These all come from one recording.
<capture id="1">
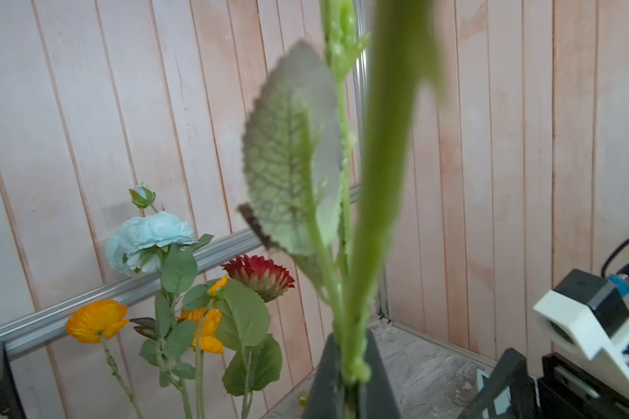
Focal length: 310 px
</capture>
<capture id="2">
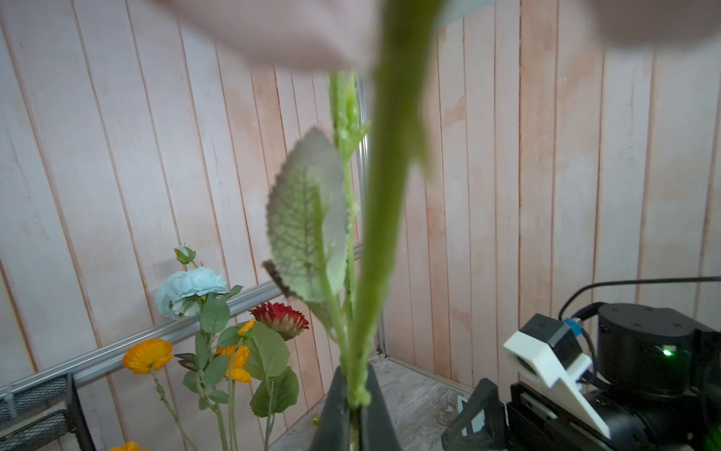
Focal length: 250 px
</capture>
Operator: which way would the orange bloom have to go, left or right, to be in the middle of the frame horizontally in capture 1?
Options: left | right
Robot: right
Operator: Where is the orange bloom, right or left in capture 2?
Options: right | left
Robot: left
